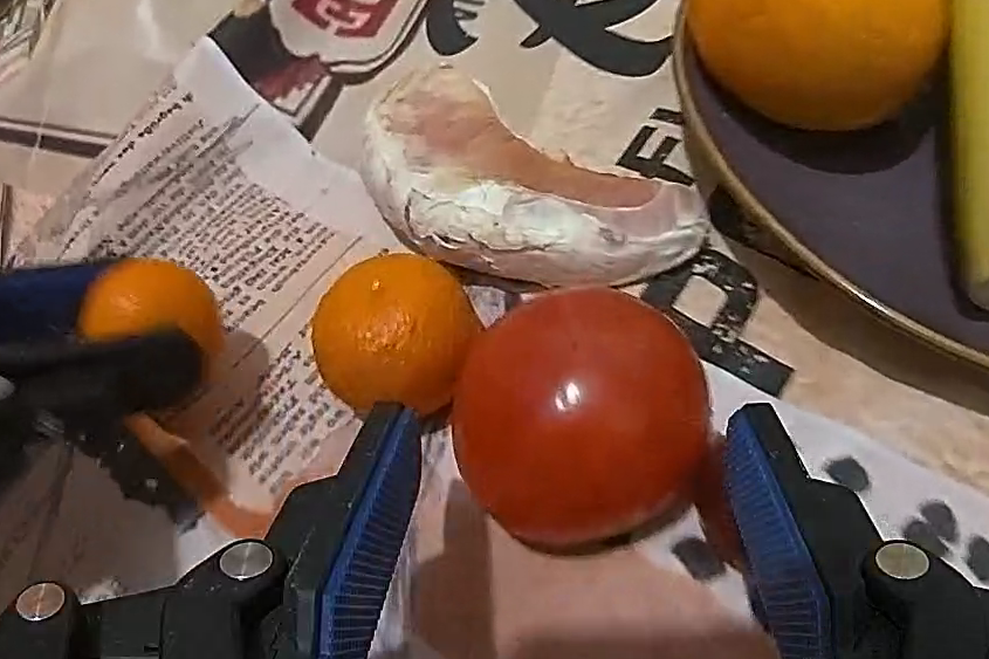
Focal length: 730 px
### In the wrist camera image, which vertical direction is the red tomato at (578, 409) from the peeled pomelo wedge? Reply with down or up.
Down

### So the gripper opens to 20mm. Is the red tomato at (578, 409) too wide for it?
Yep

### Seen from the wrist camera, is moving the dark plate at (858, 203) toward the red tomato at (578, 409) a move to the right or to the left?
Left

### To end up at the peeled pomelo wedge, does the red tomato at (578, 409) have to move farther from the camera or closer to it?
Farther

### Which side of the image would the peeled pomelo wedge move toward on its way to the dark plate at (858, 203), the left or the right?
Right

### Take the red tomato at (578, 409) as the reference point: in the frame, is the dark plate at (858, 203) up or down from it?
Up

